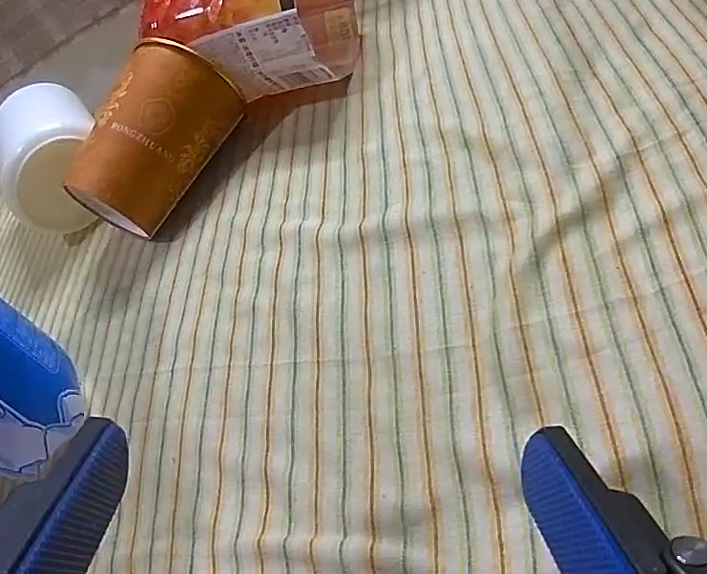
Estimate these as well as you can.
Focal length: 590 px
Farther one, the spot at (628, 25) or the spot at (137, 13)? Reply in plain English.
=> The more distant is the spot at (137, 13).
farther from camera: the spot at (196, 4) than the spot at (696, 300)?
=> Yes.
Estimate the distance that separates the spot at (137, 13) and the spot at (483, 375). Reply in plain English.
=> About 0.352 m apart.
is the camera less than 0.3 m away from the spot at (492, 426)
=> Yes.
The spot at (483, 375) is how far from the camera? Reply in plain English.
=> Roughly 0.177 m.
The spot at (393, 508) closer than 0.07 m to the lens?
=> No.
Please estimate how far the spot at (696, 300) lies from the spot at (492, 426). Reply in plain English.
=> Looks like 0.072 m.
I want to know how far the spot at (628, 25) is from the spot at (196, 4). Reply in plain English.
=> The distance is about 0.207 m.
